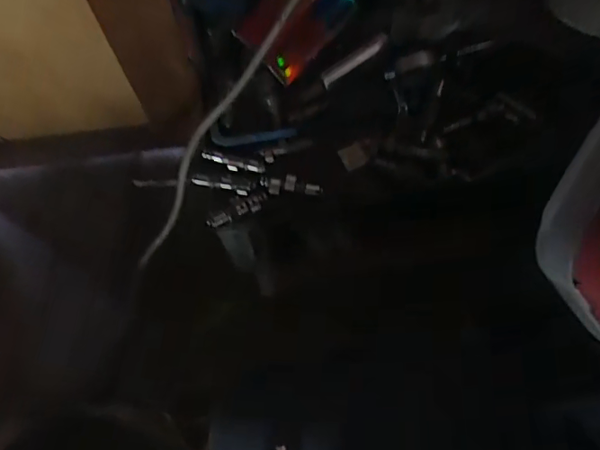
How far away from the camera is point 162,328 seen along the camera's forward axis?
1.103m

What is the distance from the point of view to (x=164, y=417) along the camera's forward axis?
79.8 cm

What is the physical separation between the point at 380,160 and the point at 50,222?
2.710 ft

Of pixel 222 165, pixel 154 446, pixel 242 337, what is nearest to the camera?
pixel 222 165

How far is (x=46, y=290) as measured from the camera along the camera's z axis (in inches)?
42.14

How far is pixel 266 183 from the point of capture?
0.602 m

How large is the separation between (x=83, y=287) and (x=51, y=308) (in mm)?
83

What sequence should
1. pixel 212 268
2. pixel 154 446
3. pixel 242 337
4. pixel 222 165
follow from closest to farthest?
pixel 222 165 → pixel 154 446 → pixel 212 268 → pixel 242 337

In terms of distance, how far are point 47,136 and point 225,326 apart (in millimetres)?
517

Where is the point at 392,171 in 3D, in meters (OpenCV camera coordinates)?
(0.106, -0.061, 0.593)

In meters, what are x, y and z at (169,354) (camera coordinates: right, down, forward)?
(-0.278, 0.275, 1.108)

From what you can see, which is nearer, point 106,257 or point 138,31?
point 138,31

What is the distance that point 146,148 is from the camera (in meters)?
1.046

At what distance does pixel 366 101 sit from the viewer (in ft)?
2.034

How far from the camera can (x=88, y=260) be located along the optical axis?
40.54 inches

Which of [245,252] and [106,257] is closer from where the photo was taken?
[245,252]

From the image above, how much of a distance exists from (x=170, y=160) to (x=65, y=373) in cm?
46.5

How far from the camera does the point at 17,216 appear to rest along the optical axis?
3.604ft

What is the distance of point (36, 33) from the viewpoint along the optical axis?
0.775 m

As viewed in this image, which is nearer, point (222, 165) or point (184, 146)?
point (222, 165)

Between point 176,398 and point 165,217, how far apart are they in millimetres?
391

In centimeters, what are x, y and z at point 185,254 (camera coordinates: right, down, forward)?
(-21.7, 5.6, 98.8)

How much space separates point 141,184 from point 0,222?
11.95 inches
